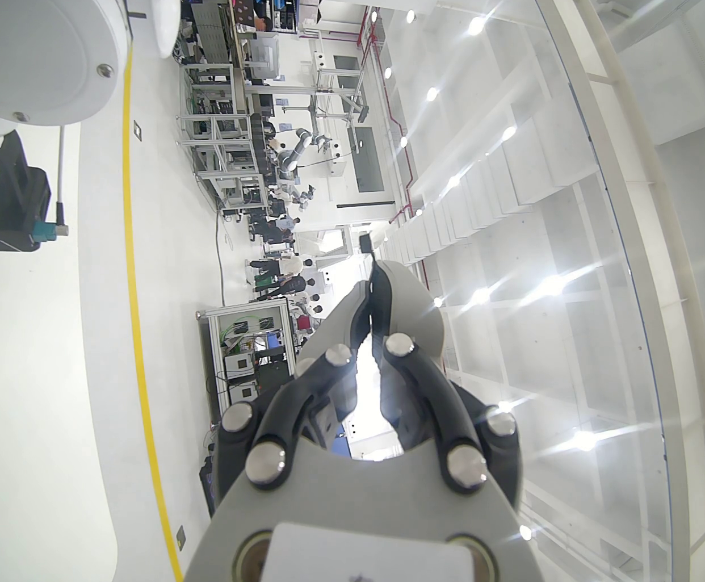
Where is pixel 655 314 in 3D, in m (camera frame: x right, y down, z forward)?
(2.488, 0.201, 2.025)

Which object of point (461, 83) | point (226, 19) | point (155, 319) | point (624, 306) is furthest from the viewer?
point (461, 83)

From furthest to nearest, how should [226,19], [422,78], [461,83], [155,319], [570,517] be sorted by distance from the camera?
[422,78] → [461,83] → [570,517] → [226,19] → [155,319]

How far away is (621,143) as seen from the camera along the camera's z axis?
2.100 m

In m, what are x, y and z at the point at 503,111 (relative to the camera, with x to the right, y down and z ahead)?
(2.038, -2.398, 3.377)

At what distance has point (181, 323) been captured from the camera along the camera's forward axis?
2.496 m

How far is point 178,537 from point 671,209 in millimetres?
4492

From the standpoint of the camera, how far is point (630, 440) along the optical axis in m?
2.712

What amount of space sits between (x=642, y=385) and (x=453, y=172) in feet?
12.344

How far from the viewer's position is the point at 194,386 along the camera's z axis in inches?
100.86

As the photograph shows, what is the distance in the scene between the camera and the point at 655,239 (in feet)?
6.743

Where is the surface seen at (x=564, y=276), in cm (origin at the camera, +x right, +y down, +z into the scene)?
(262.9, -18.2, 319.1)

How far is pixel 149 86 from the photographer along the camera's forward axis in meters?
2.295

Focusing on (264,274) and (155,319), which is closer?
(155,319)

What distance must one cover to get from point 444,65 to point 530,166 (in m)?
2.764

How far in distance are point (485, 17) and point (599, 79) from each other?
2350mm

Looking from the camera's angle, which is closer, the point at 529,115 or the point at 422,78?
the point at 529,115

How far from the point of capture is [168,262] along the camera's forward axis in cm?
238.0

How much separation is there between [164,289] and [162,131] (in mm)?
1591

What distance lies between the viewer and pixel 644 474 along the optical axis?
250.9 cm

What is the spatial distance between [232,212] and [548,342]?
205.24 inches

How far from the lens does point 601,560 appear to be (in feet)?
10.101
